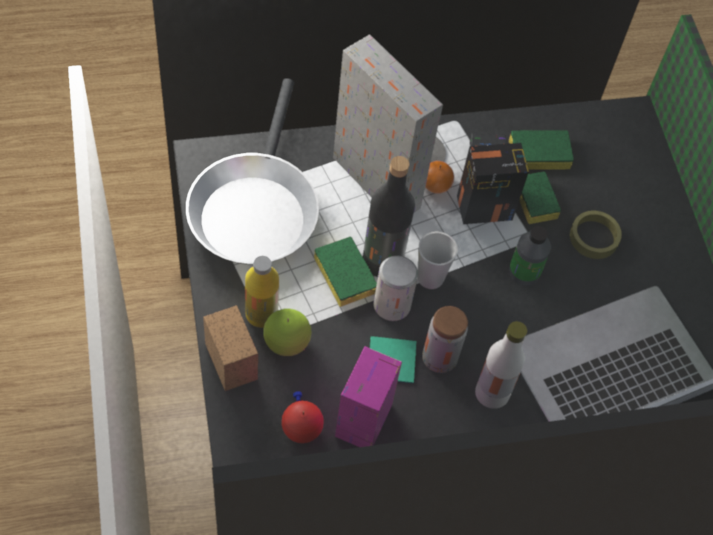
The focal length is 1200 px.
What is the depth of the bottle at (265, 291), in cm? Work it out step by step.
True span ≈ 5.6 cm
Opposite edges: (245, 291), (278, 291)
Span in pixels = 278 - 245 = 33 px
Distance = focal length * true span / span in pixels = 1200 * 5.6 / 33 = 203.6 cm
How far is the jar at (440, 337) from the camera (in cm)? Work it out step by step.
True span ≈ 5.9 cm
Opposite edges: (428, 334), (462, 344)
Span in pixels = sqrt((462 - 428)^2 + (344 - 334)^2) = 35 px
Distance = focal length * true span / span in pixels = 1200 * 5.9 / 35 = 202.3 cm
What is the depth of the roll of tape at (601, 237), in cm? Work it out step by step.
True span ≈ 9.4 cm
Opposite edges: (573, 224), (617, 245)
Span in pixels = sqrt((617 - 573)^2 + (245 - 224)^2) = 49 px
Distance = focal length * true span / span in pixels = 1200 * 9.4 / 49 = 230.2 cm
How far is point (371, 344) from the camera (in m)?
2.102
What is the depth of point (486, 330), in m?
2.139
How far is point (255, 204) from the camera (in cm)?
223.5
